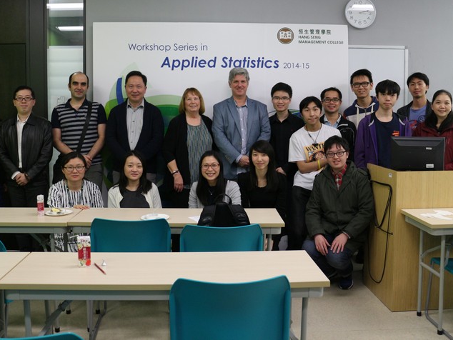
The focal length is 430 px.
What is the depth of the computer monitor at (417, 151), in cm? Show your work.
Edges: (390, 153), (444, 153)
True size ~ 40.3 cm
Apparent size = 444 - 390 = 54 px
Distance from the camera = focal length * true size / apparent size = 430 * 40.3 / 54 = 320.9 cm
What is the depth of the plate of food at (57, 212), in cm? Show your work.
Edges: (44, 212), (73, 212)
True size ~ 20.5 cm
Apparent size = 73 - 44 = 29 px
Distance from the camera = focal length * true size / apparent size = 430 * 20.5 / 29 = 304.0 cm
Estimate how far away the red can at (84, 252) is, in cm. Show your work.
Edges: (83, 235), (84, 265)
True size ~ 14.0 cm
Apparent size = sqrt((84 - 83)**2 + (265 - 235)**2) = 30 px
Distance from the camera = focal length * true size / apparent size = 430 * 14.0 / 30 = 200.7 cm
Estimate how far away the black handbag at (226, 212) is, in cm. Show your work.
Edges: (197, 223), (250, 223)
True size ~ 32.9 cm
Apparent size = 250 - 197 = 53 px
Distance from the camera = focal length * true size / apparent size = 430 * 32.9 / 53 = 266.9 cm
